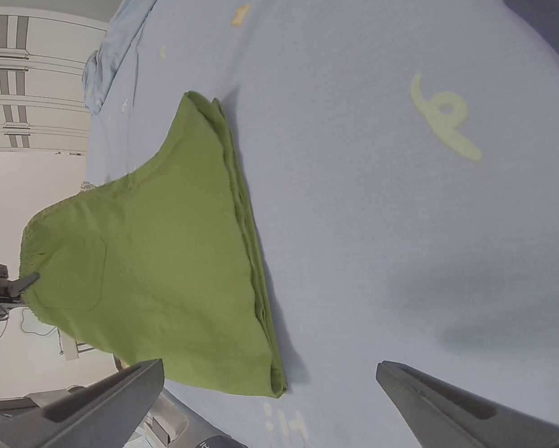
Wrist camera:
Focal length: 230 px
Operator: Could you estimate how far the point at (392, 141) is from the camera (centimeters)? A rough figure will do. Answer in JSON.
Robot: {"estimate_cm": 11}
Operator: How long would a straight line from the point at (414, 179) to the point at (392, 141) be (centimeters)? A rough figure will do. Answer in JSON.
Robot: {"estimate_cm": 2}
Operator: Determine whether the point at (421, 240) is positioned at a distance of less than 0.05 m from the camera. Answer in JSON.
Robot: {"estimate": false}
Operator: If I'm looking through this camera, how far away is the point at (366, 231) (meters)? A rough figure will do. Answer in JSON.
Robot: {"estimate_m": 0.12}
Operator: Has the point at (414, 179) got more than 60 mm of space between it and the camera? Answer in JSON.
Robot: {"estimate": true}
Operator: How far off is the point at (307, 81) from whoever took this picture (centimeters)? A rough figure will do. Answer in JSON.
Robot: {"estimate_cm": 15}
